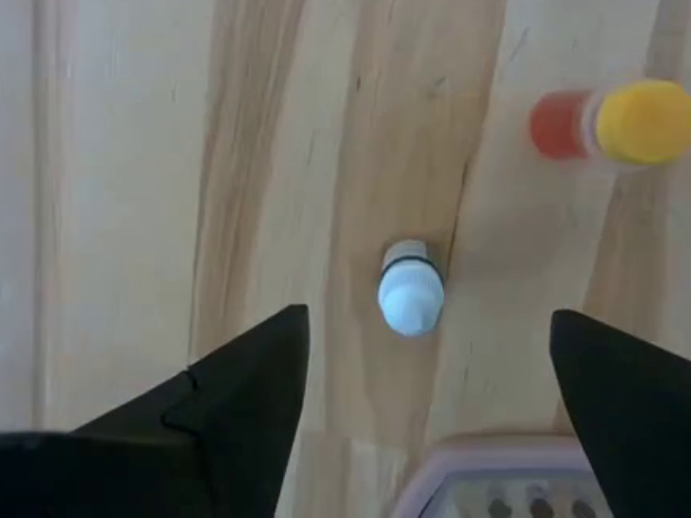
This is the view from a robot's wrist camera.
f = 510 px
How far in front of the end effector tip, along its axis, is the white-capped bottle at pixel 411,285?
Approximately 0.021m.

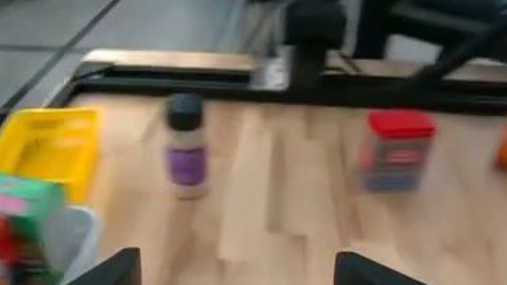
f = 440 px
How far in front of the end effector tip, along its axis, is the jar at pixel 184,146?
Approximately 0.352m.

